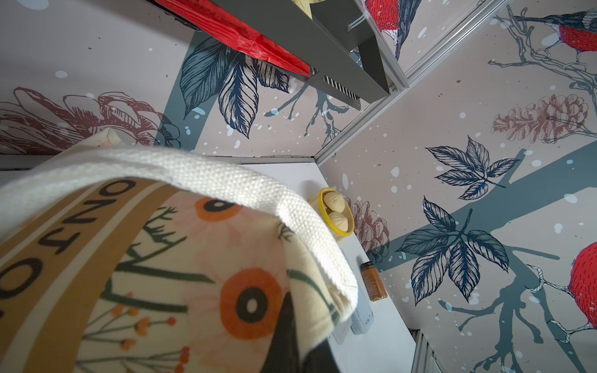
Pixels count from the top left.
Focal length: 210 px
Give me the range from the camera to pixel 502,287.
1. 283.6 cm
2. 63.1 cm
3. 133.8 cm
2.
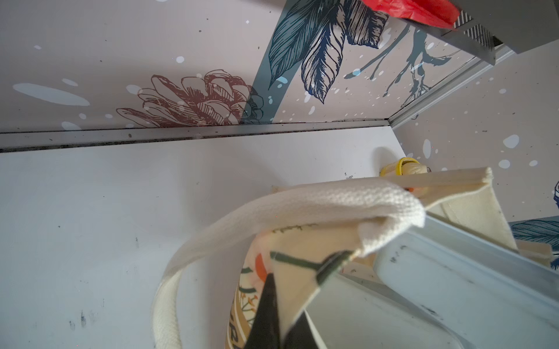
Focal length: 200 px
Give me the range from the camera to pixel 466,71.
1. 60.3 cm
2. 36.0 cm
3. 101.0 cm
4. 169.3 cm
1.
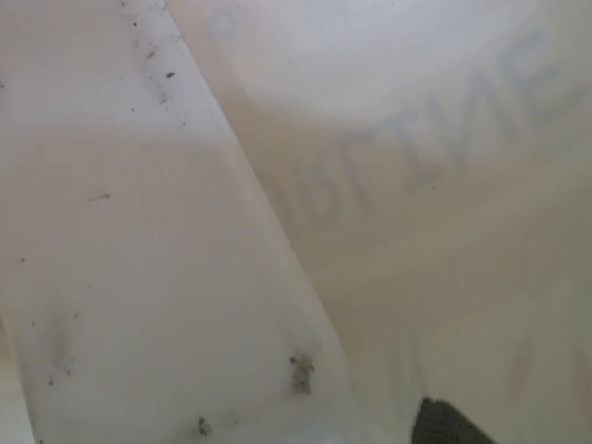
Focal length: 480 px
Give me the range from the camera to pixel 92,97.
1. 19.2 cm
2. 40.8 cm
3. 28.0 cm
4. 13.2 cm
4.
